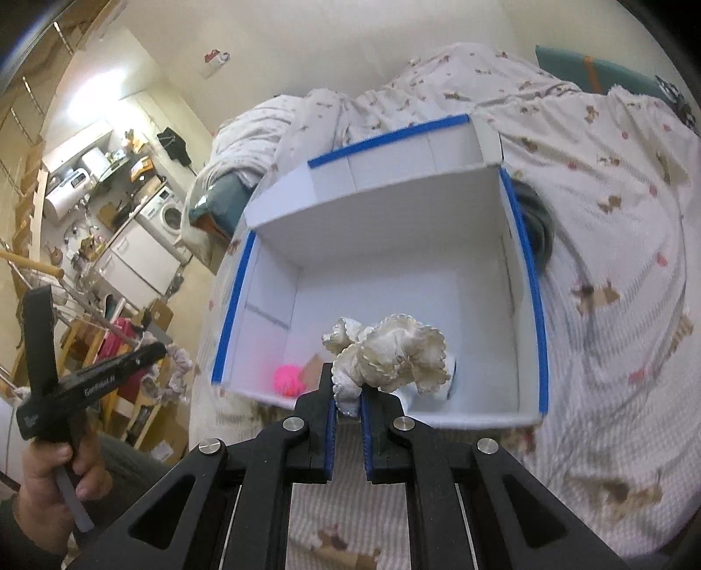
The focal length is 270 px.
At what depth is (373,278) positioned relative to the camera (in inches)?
15.06

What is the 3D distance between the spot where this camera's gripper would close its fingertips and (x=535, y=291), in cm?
14.7

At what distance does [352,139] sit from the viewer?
0.817 metres

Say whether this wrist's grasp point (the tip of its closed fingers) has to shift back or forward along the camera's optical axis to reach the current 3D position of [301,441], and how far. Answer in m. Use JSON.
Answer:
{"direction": "back", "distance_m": 0.055}

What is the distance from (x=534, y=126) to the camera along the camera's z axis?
0.457 metres

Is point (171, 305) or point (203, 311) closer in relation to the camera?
point (203, 311)

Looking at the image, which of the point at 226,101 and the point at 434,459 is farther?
the point at 226,101

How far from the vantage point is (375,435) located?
77 mm

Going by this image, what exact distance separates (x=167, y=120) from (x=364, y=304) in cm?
379.7

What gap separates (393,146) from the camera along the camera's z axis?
0.439m

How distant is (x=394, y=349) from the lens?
3.67 inches

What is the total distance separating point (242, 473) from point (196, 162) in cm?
381.1

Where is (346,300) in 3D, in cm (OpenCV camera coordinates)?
(-0.3, -0.6, 39.1)

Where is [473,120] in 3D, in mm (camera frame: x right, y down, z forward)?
(217, -318, 350)

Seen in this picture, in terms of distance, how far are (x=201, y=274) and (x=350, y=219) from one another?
236.3 cm

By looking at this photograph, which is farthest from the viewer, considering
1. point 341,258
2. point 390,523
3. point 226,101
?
point 226,101

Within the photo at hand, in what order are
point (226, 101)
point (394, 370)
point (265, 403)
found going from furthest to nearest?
point (226, 101) > point (265, 403) > point (394, 370)

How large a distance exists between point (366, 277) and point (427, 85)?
102.2 cm

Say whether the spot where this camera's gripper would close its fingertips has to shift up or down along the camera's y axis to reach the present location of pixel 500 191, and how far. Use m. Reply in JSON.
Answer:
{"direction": "up", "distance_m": 0.148}

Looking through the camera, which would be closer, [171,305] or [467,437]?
[467,437]

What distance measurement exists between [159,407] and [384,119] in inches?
59.14

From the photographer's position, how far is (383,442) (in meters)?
0.074

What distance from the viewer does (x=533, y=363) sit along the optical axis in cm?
16.3

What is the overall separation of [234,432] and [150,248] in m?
2.724

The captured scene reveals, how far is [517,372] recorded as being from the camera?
0.244 meters

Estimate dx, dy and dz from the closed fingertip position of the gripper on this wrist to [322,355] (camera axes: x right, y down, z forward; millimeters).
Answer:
(-36, 34, 232)

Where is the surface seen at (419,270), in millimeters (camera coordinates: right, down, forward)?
(95, -45, 352)
